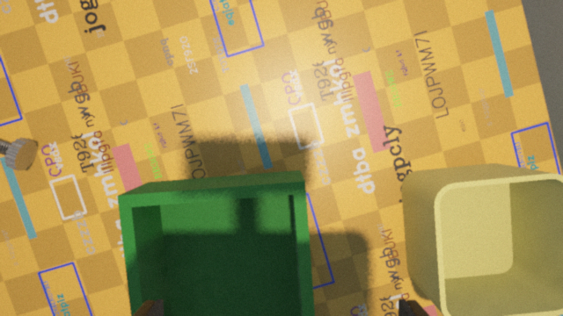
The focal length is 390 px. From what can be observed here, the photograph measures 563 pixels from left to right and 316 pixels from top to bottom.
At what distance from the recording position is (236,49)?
295 mm

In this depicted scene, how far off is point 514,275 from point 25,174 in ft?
1.258

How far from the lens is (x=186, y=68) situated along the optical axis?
29.6 cm

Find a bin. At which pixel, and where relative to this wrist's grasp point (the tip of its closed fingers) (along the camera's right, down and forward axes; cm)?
[219,245], offset (-4.8, 1.0, 15.6)

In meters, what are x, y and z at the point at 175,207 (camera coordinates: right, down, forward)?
(-0.082, 0.038, 0.302)

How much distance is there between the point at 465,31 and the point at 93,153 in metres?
0.299

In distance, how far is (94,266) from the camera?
1.013ft

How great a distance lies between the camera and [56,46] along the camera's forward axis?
294mm

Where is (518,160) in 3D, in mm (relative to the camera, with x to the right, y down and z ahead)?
(184, 2, 304)

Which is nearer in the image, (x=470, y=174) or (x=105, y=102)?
(x=470, y=174)

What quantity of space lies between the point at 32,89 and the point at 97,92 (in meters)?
0.049

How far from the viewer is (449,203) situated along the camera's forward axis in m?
0.303

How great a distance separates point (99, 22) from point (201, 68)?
8.3cm

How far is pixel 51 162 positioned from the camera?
0.302m

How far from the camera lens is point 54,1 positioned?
0.956ft

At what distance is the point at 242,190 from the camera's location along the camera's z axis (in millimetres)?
245

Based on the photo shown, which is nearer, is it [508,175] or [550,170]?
[508,175]

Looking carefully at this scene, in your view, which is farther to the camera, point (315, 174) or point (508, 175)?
point (315, 174)
